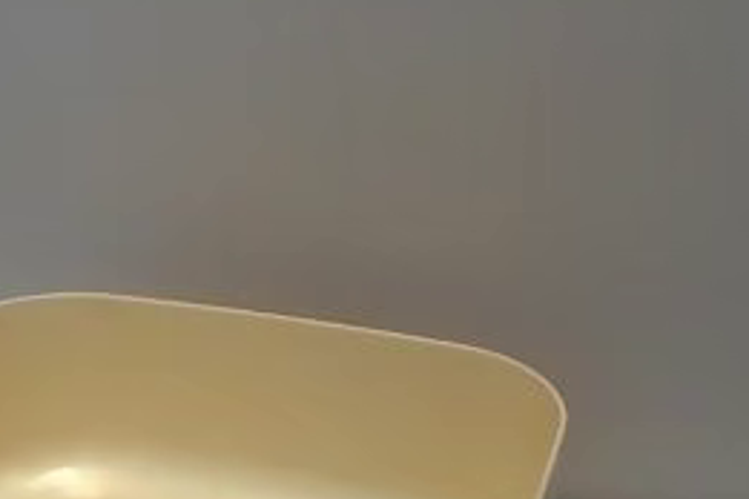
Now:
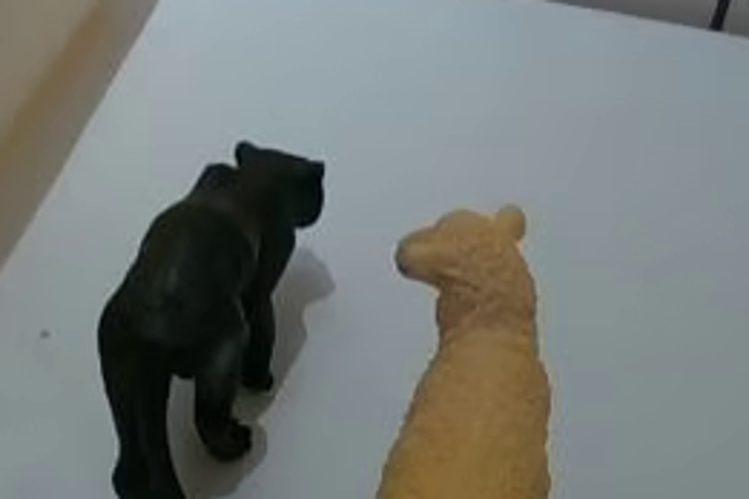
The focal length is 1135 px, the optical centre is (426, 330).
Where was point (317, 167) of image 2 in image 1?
out of view
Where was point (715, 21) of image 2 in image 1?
out of view
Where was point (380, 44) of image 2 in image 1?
out of view
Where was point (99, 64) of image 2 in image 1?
out of view
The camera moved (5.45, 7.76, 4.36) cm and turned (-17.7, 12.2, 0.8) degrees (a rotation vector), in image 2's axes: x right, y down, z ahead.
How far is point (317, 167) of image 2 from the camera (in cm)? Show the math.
Same point in image 1: out of view, so can't triangulate
Depth by eye ≈ 25.5 cm
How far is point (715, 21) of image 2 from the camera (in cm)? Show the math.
Same point in image 1: out of view, so can't triangulate
Depth by eye ≈ 42.3 cm
